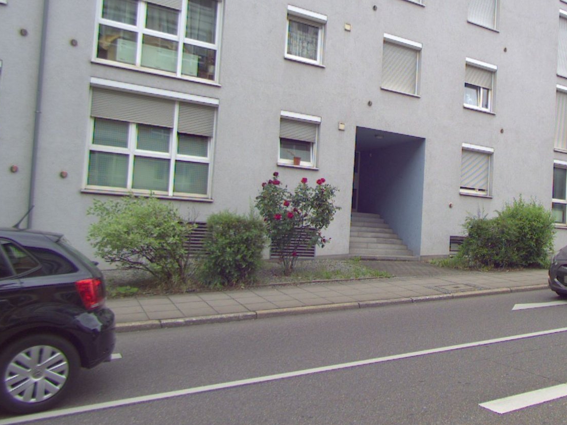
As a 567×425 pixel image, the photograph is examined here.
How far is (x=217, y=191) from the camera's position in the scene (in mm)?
12752

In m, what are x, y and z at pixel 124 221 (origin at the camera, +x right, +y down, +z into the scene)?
(-2.79, 0.15, 9.55)

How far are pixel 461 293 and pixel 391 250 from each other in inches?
221

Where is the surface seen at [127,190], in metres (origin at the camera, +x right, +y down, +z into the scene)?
(-2.93, -0.41, 10.23)

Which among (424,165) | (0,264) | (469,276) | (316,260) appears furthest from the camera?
(424,165)

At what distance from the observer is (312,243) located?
44.8 ft

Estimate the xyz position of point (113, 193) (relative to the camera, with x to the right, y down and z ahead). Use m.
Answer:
(-3.70, -0.40, 11.91)

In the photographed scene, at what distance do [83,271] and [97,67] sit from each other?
27.5 ft

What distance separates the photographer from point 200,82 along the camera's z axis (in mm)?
12558

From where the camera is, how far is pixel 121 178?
1220 cm

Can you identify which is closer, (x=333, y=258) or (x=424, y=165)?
(x=333, y=258)

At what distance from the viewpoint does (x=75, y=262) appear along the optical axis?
524cm

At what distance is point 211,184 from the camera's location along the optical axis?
41.6ft

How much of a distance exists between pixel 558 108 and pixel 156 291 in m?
15.9

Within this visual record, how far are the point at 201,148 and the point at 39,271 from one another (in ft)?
28.0

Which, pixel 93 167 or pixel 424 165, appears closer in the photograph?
pixel 93 167

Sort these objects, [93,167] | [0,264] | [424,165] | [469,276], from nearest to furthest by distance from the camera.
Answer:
[0,264] → [469,276] → [93,167] → [424,165]

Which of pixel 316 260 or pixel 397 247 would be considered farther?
pixel 397 247

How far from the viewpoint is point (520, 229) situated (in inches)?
512

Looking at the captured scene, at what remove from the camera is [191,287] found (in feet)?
32.2

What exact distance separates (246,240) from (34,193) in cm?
458

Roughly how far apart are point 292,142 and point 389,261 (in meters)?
4.78

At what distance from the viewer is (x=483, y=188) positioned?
53.2 ft
